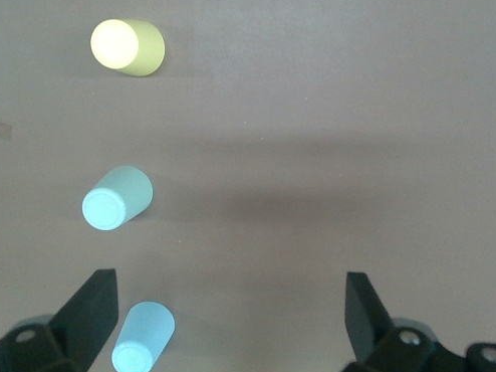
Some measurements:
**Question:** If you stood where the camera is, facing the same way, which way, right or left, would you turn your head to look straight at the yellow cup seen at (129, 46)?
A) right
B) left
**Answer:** B) left

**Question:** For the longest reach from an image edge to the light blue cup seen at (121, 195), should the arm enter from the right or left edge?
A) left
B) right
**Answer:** B) right

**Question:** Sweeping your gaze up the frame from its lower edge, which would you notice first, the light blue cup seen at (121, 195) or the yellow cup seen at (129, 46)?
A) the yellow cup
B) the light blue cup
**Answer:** B) the light blue cup

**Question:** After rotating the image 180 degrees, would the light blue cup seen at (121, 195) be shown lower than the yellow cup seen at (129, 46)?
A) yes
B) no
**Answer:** B) no

